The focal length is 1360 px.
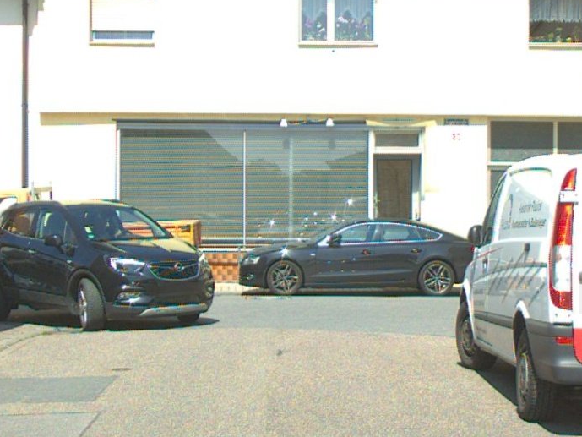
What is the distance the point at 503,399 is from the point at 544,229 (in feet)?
6.02

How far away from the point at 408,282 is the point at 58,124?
7994 mm

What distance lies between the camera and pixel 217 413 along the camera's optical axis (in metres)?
10.0

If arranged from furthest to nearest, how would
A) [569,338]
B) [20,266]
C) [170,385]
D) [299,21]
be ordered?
[299,21] > [20,266] > [170,385] > [569,338]

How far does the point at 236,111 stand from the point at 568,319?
19.0m

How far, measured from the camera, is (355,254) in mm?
25083

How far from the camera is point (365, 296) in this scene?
24.2 metres

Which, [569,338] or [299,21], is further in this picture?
[299,21]

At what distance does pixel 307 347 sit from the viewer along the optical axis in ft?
48.5

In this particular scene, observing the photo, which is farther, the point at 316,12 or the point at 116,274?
the point at 316,12

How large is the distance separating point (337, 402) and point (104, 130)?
18092 millimetres

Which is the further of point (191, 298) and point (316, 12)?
point (316, 12)

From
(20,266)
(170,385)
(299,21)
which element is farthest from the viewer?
(299,21)

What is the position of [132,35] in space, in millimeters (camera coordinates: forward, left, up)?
(28405, 3295, 3613)

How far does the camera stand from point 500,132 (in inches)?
1114

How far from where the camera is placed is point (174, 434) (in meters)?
9.22

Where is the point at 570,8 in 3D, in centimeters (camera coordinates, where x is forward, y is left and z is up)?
(2839, -586, 419)

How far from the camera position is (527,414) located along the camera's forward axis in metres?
10.1

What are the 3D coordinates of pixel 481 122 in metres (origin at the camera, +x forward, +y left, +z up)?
(28.01, -3.93, 1.88)

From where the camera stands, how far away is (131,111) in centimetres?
2783

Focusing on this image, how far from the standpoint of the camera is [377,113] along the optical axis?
2780cm

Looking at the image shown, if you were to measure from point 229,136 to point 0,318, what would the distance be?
941 centimetres

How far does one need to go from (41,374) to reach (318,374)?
2.61 metres
